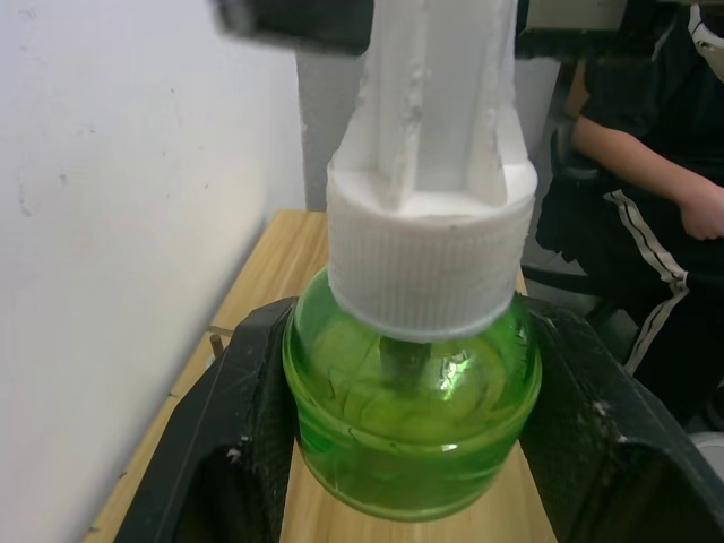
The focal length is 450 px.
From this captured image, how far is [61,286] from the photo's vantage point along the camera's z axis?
252mm

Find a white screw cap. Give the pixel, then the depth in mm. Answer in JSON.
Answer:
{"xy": [430, 265], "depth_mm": 54}

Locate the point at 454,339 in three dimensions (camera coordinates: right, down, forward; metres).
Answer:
(0.013, 0.010, 0.061)

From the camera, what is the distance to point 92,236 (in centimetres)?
27.4

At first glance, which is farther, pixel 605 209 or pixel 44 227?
pixel 605 209

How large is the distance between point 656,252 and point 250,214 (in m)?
0.73

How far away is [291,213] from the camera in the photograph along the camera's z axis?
1.763 feet

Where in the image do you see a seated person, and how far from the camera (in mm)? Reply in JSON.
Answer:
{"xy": [645, 148], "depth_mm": 790}

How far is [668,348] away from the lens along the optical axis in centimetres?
83.9

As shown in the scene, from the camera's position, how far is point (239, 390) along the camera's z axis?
0.204 ft

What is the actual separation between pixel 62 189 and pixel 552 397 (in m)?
0.28

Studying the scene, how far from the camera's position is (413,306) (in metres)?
0.06

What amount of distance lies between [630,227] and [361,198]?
36.57 inches

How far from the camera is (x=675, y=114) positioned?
782mm

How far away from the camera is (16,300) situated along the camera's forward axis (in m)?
0.22

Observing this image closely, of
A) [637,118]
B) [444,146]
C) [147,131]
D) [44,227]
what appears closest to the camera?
[444,146]

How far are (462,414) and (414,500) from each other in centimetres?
1.8

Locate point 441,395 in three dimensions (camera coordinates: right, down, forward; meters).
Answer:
(0.011, 0.018, 0.063)

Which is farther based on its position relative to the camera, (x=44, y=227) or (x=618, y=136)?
(x=618, y=136)
